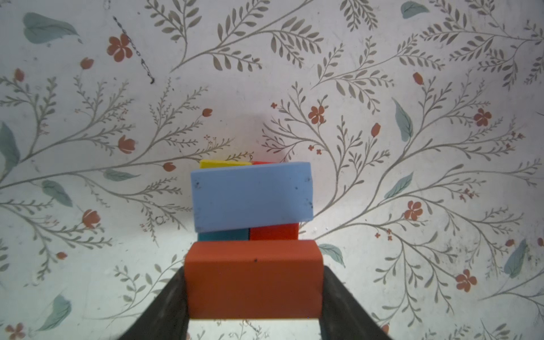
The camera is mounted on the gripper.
The distance from the camera to the spot at pixel x=136, y=179 comes out to 133 mm.
As the crow flies, the spot at pixel x=58, y=315 to the spot at pixel x=97, y=204 is 78 mm.
The spot at pixel x=58, y=315 appears at a camera distance of 132 mm.
From the lens, the spot at pixel x=160, y=255 is about 136 mm away.
The camera sees the spot at pixel x=329, y=40 at a depth of 140 mm.
The depth of the spot at pixel x=97, y=204 is 131 mm.
